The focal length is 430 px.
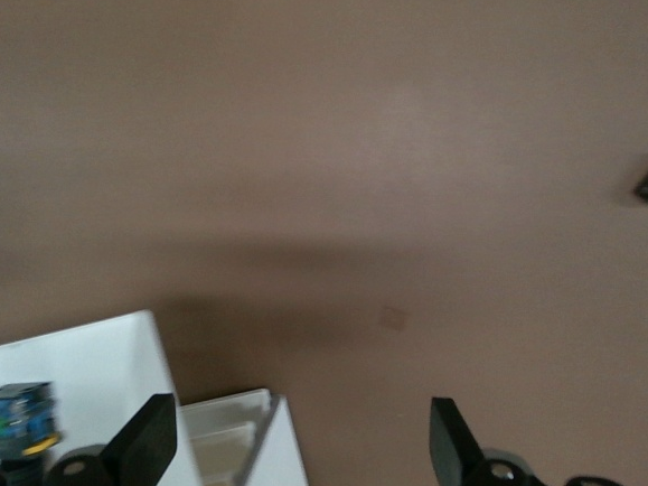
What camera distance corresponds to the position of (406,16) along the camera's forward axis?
17.72 inches

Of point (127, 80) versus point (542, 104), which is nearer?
point (542, 104)

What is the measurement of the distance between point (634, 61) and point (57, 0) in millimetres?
615

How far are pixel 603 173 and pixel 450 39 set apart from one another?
0.216 m

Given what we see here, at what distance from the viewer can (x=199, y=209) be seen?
0.489 meters

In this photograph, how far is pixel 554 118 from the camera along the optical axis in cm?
44.9

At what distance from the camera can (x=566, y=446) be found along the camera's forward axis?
1.602ft

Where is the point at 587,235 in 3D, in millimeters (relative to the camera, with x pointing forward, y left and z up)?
(460, -286, 8)

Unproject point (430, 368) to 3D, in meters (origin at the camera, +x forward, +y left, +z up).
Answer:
(0.490, -0.121, -0.144)

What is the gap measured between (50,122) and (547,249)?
570 mm

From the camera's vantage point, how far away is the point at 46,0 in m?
0.477

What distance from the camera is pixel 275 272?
0.491 metres

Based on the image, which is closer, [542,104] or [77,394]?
[77,394]

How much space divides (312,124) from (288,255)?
0.479 ft

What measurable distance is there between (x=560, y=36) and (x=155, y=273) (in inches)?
20.02

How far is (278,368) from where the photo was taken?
19.81 inches

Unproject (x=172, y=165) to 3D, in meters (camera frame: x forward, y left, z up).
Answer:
(0.486, 0.168, 0.086)

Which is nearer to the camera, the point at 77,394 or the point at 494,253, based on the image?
the point at 77,394

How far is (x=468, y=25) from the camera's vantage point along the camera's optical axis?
1.464 feet

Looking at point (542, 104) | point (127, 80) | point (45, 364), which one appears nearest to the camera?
point (45, 364)

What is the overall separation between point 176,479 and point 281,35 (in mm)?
419

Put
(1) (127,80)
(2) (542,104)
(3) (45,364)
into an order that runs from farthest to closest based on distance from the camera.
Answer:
(1) (127,80), (2) (542,104), (3) (45,364)

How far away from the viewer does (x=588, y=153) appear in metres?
0.451
